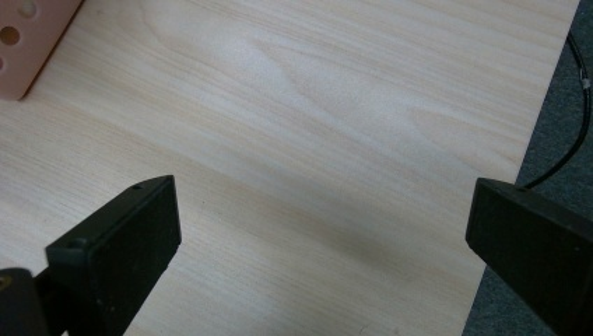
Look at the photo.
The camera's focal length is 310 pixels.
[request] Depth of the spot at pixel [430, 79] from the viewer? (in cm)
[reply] 15.1 cm
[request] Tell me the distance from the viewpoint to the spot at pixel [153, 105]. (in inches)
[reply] 6.2 in
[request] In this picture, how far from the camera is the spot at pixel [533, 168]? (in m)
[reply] 0.785 m
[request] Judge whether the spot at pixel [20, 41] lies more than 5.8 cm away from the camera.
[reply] yes
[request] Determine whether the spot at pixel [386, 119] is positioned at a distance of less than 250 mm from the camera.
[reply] yes
